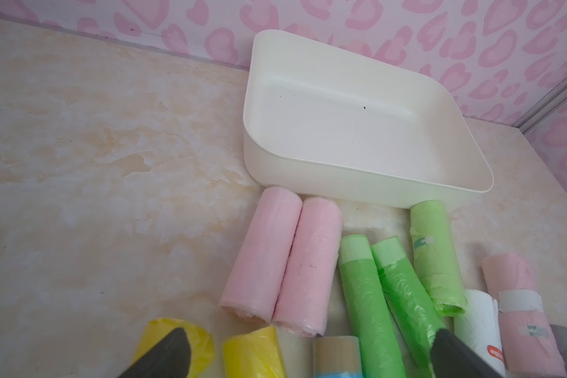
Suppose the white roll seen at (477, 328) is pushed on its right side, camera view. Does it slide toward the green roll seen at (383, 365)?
yes
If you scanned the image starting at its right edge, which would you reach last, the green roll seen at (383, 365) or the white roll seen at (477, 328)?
the green roll
